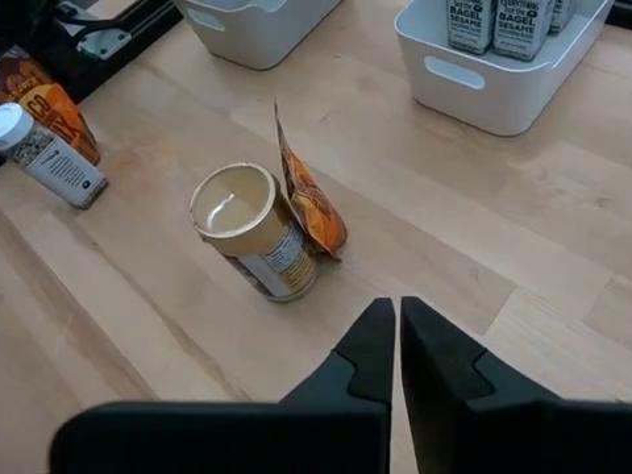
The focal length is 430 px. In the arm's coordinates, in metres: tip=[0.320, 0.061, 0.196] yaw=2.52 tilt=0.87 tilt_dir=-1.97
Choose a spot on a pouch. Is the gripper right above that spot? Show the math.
Pouch: at (308, 200)
Where the gripper would land: (449, 405)
Gap right in the image ≈ -0.080 m
Gap up in the image ≈ 0.131 m
Image right, in the arm's axes = (cos(yaw), sin(yaw)) = (cos(2.52), sin(2.52)) = (-0.813, 0.582)
Image up, in the arm's axes = (-sin(yaw), cos(yaw)) = (-0.582, -0.813)
Move = gap right * image right + gap up * image up = -0.080 * (-0.813, 0.582) + 0.131 * (-0.582, -0.813) = (-0.011, -0.153) m
Goal = tip + move = (0.320, 0.061) + (-0.011, -0.153) = (0.309, -0.092) m
Length of the move = sqrt((-0.011)^2 + (-0.153)^2) = 0.153 m
Lined up (within 0.02 m)? 0.153 >= 0.02, so no
